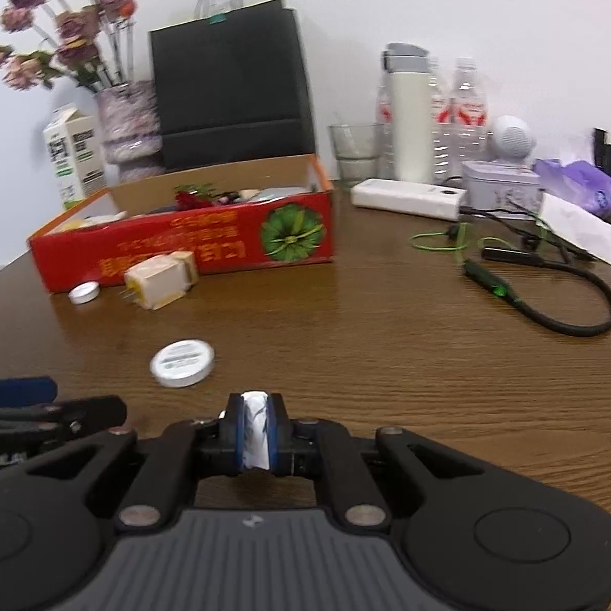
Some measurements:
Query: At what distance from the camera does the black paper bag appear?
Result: Estimated at 53.5 cm.
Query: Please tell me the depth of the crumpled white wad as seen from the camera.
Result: Maybe 12.2 cm.
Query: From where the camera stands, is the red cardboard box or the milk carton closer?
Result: It looks like the red cardboard box is nearer.
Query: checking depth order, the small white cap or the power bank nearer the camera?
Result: I'd say the small white cap.
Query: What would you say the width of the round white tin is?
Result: The round white tin: about 4.4 cm.
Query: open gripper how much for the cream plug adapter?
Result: 6.3 cm wide.
